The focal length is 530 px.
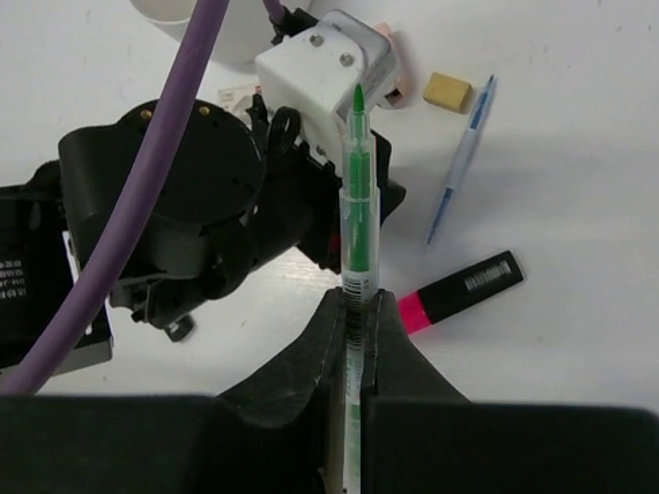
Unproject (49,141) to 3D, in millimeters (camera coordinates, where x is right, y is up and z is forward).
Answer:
(-303, 116, 601)

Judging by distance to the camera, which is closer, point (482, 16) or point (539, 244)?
point (539, 244)

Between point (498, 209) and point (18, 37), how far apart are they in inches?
23.76

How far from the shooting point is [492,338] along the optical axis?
367mm

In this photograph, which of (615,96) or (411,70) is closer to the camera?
(615,96)

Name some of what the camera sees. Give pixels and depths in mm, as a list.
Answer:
- green pen (359, 211): 129 mm

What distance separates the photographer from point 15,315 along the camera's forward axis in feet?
0.708

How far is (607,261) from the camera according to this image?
0.340 meters

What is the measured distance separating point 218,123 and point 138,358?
35.7cm

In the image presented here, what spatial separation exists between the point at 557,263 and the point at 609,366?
7.5 cm

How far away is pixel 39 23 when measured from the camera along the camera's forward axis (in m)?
0.638

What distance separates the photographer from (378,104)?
425 millimetres

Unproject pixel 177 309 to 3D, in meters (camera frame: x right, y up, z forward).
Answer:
(-0.071, -0.029, 0.258)

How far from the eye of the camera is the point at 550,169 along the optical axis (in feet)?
1.195

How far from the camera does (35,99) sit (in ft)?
2.039

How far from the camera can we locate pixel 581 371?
338 mm

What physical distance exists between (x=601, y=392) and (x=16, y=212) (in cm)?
34.1

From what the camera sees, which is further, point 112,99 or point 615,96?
point 112,99
